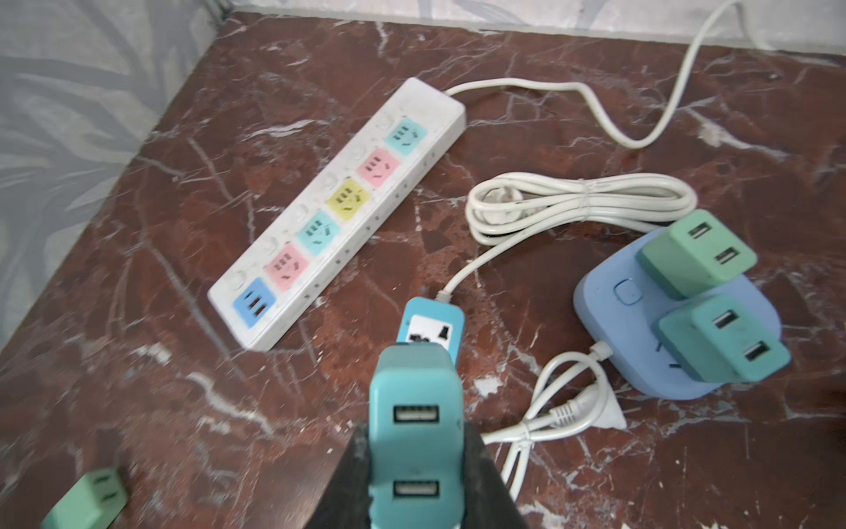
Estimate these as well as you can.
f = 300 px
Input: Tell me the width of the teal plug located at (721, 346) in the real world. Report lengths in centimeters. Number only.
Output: 4.8
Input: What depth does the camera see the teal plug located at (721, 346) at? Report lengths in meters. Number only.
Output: 0.158
